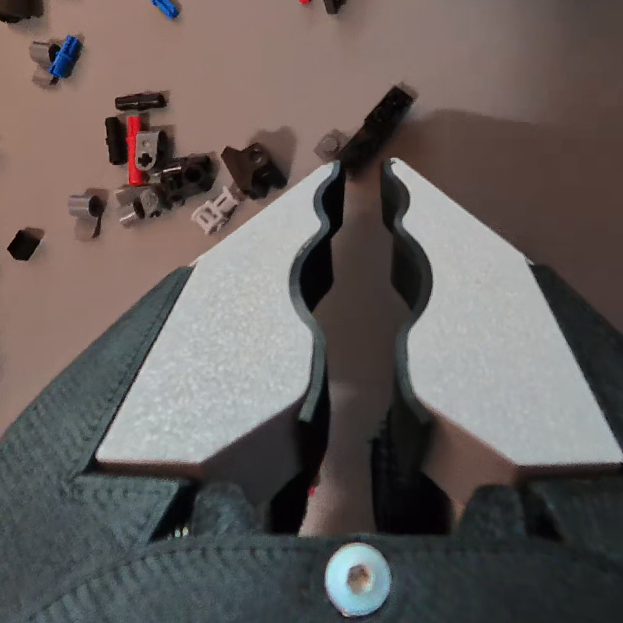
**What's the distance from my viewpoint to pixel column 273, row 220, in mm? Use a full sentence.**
Looking through the camera, pixel column 273, row 220 is about 107 millimetres away.

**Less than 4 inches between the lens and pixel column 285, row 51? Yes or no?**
No

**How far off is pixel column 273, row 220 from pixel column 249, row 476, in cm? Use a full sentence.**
Measured in 3D, the distance from pixel column 249, row 476 to pixel column 273, row 220 is 5.2 centimetres.

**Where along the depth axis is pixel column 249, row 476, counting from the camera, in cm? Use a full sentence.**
Pixel column 249, row 476 sits 7.4 centimetres from the camera.

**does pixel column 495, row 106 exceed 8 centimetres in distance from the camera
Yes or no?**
Yes

